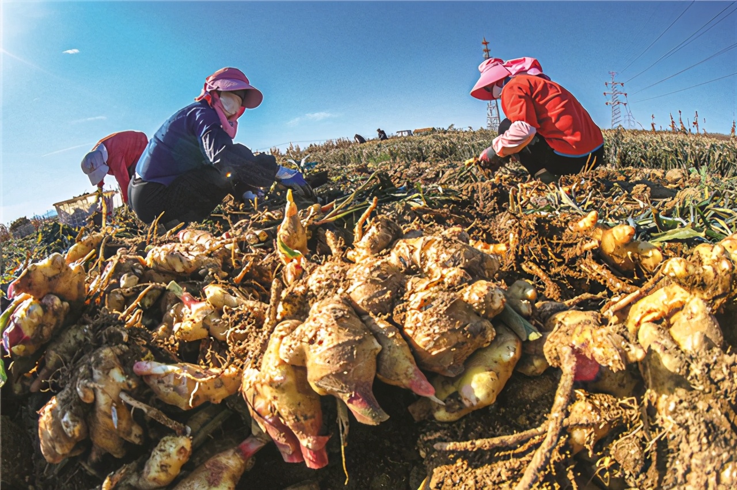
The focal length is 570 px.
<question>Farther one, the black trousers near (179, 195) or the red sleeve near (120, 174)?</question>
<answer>The red sleeve</answer>
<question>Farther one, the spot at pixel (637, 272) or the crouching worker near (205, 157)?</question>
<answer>The crouching worker near (205, 157)</answer>
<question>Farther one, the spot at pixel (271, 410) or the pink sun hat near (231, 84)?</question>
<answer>The pink sun hat near (231, 84)</answer>
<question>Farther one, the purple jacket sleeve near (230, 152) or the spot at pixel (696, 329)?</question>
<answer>The purple jacket sleeve near (230, 152)</answer>
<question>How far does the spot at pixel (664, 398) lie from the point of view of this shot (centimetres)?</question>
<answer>134.9 centimetres</answer>
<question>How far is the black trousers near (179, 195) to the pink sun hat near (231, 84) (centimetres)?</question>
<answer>65.5 centimetres</answer>
